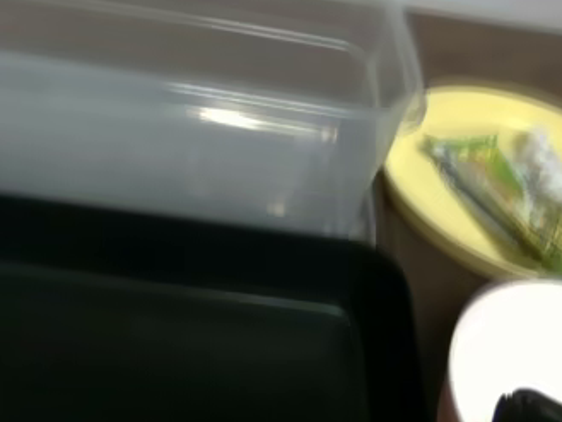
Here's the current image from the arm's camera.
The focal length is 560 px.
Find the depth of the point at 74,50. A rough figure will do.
Roughly 35 cm from the viewpoint.

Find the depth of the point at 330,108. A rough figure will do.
Roughly 22 cm from the viewpoint.

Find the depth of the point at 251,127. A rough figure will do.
Roughly 23 cm from the viewpoint.

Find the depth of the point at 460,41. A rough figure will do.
Roughly 53 cm from the viewpoint.

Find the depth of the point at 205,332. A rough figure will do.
Roughly 25 cm from the viewpoint.

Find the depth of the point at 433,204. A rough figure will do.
Roughly 34 cm from the viewpoint.

